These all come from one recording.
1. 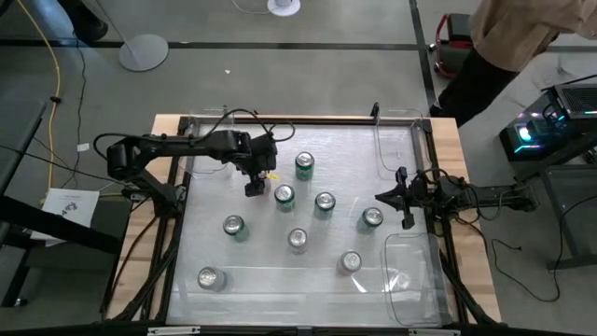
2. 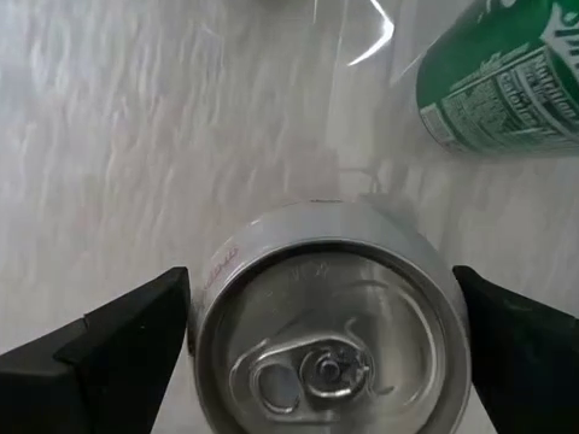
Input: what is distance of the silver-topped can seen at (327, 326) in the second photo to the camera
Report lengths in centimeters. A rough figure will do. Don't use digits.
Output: nine centimetres
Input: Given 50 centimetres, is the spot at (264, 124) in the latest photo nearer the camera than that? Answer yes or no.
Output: yes
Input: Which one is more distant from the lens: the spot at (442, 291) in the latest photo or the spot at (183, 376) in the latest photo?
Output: the spot at (183, 376) in the latest photo
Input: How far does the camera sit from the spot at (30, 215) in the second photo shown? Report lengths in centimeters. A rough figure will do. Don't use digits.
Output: twenty-one centimetres
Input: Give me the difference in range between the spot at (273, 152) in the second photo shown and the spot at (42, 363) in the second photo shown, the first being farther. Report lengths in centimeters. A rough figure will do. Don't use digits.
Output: fourteen centimetres
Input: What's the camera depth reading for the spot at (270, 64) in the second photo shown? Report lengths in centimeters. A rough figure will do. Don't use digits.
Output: nineteen centimetres
